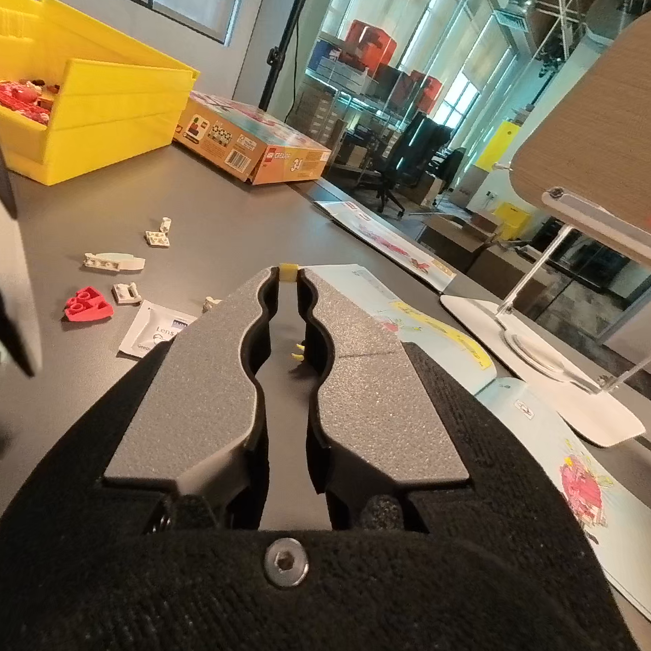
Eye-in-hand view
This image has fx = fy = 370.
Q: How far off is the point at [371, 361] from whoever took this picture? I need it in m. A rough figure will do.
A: 0.09 m.
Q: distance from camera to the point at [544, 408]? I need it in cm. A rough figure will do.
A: 35 cm.
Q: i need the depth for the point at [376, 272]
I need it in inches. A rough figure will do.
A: 19 in.
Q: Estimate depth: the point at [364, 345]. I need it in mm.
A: 97 mm.
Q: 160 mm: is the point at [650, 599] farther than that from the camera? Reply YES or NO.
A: YES.
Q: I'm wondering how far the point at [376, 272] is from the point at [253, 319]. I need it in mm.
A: 386 mm.
